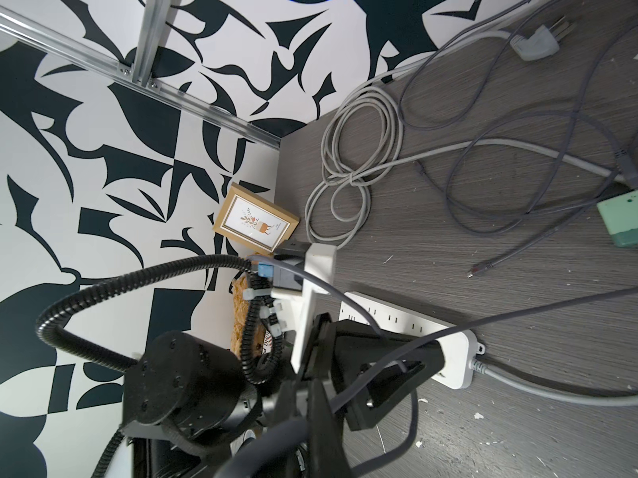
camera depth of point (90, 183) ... 58.4 cm
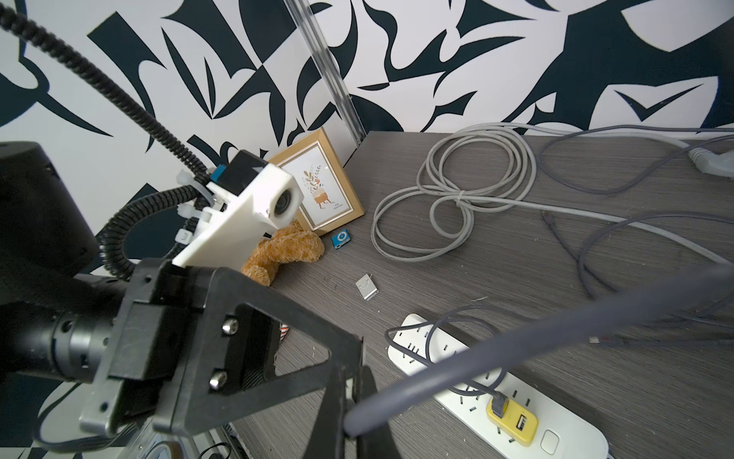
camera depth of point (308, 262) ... 58.3 cm
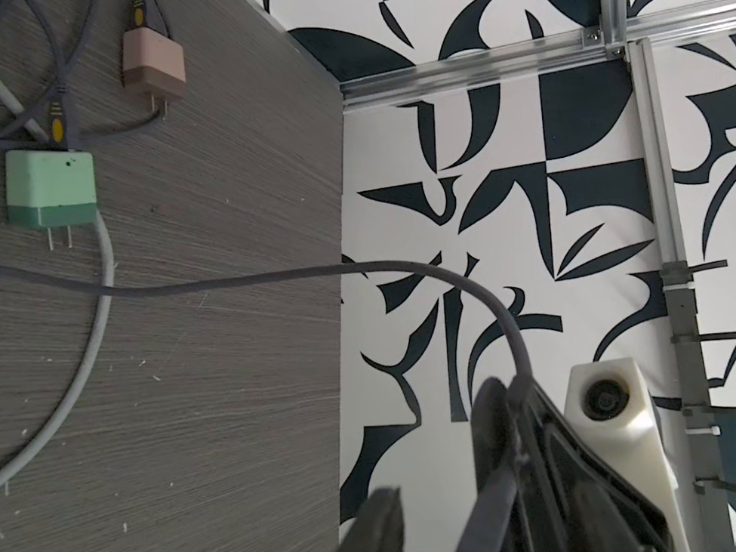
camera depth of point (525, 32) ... 68.0 cm
